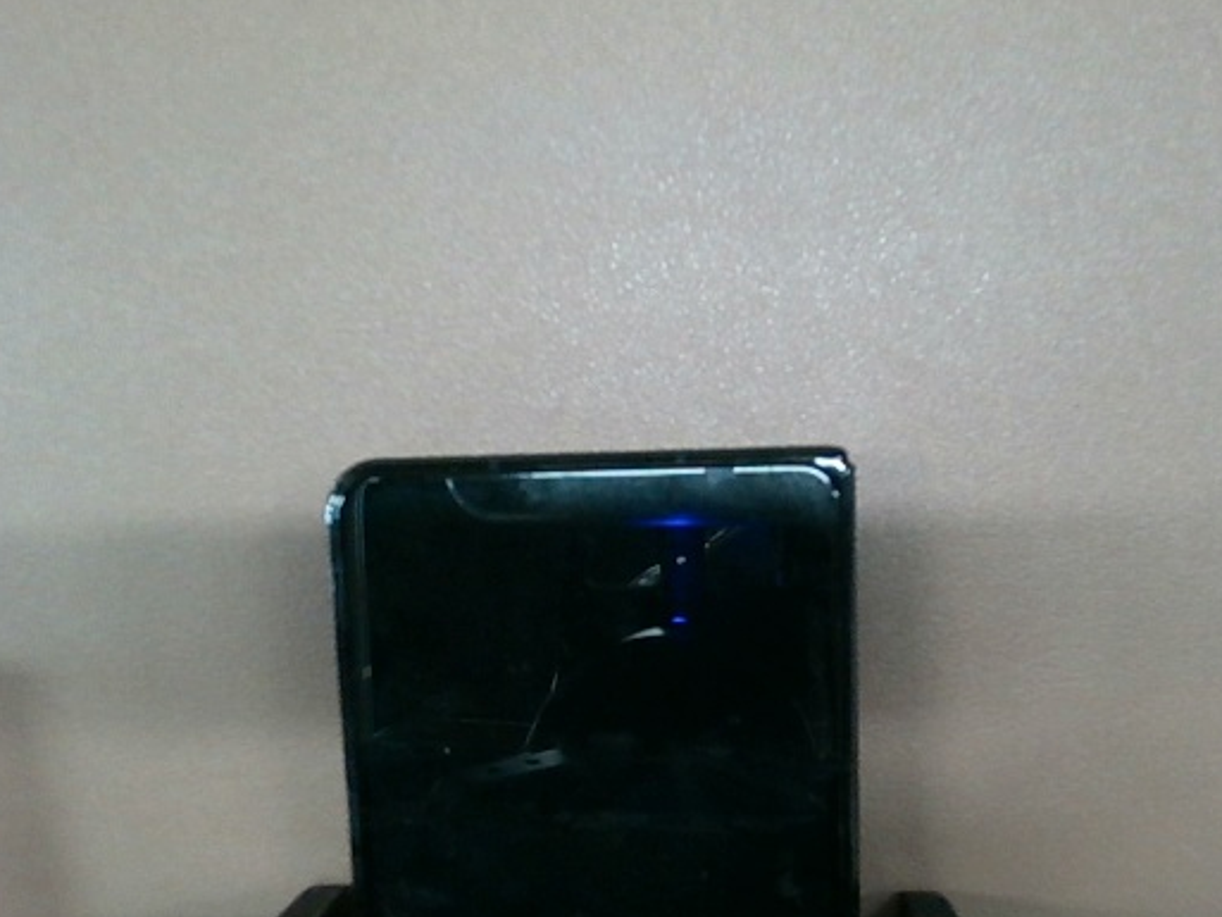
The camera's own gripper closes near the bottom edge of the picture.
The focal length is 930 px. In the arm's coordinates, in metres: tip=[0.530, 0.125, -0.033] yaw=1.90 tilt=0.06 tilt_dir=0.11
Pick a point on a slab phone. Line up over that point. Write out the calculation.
Slab phone: at (596, 741)
Spot straight below the gripper: (628, 907)
Error right in the image ≈ 0.000 m
Error up in the image ≈ 0.043 m
Image right, in the arm's axes = (cos(yaw), sin(yaw)) = (cos(1.90), sin(1.90)) = (-0.323, 0.946)
Image up, in the arm's axes = (-sin(yaw), cos(yaw)) = (-0.946, -0.323)
Move = error right × image right + error up × image up = 0.000 × (-0.323, 0.946) + 0.043 × (-0.946, -0.323) = (-0.041, -0.014) m
New position = tip + move = (0.530, 0.125) + (-0.041, -0.014) = (0.489, 0.111) m
Length of the move = √((-0.041)² + (-0.014)²) = 0.043 m
Lined up before the move (within 0.02 m)? 0.043 ≥ 0.02, so no
